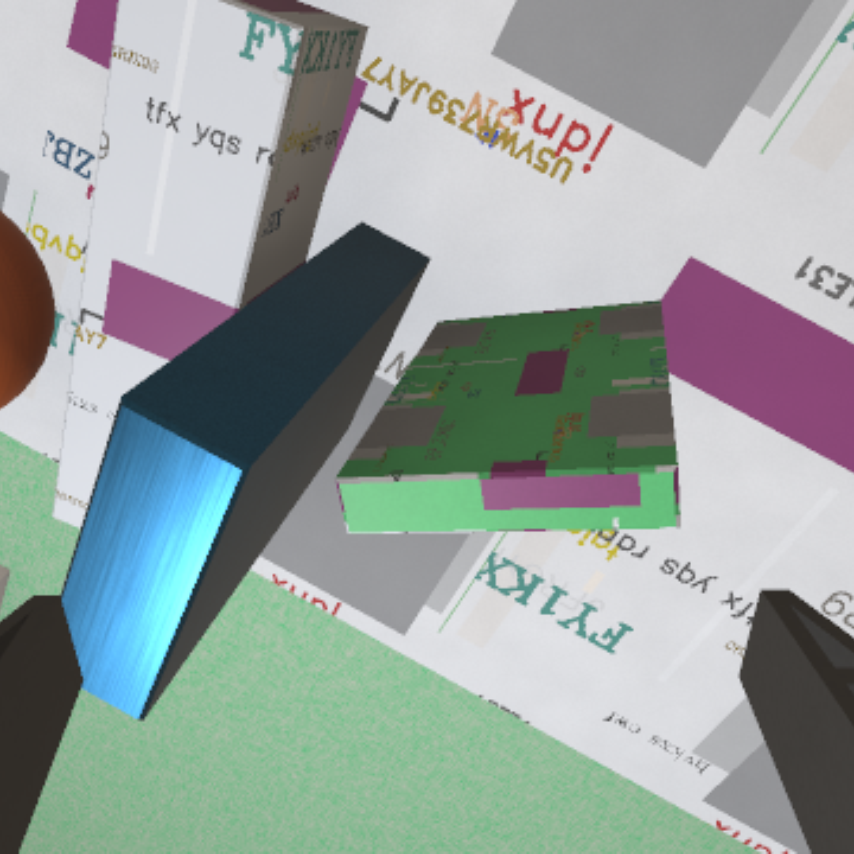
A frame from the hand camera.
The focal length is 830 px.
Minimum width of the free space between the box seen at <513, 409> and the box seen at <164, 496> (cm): 0.9 centimetres
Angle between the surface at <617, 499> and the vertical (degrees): 90°
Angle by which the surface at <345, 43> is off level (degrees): 90°
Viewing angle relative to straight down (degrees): 28°
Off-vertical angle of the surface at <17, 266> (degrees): 7°
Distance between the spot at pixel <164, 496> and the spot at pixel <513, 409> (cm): 7.3 centimetres
